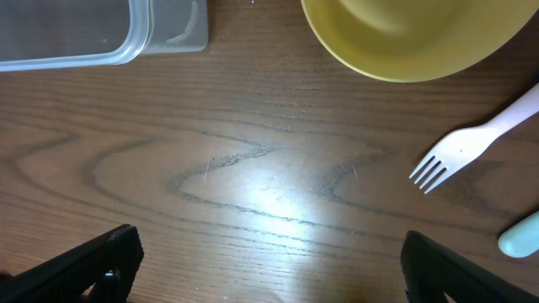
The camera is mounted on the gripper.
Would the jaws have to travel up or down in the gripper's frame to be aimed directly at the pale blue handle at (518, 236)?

Down.

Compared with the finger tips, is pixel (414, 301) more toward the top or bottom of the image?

Bottom.

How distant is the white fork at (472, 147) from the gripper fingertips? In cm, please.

Around 17.3 cm.

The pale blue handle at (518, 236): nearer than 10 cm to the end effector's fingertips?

No.

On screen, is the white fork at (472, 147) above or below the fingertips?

Above.

